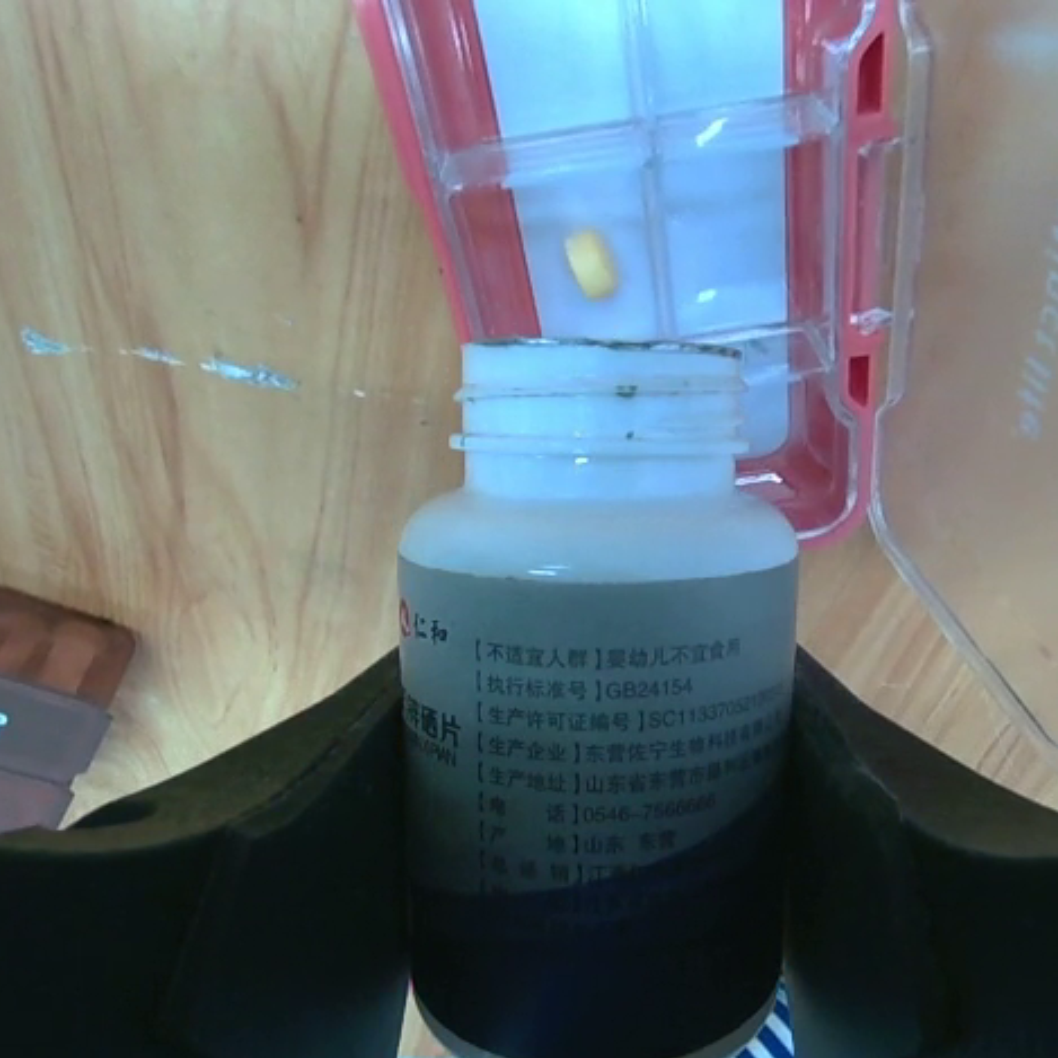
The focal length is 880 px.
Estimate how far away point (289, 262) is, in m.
0.14
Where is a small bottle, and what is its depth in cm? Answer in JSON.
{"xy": [596, 596], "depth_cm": 8.8}
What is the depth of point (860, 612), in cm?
20.2
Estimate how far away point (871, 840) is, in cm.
7.2
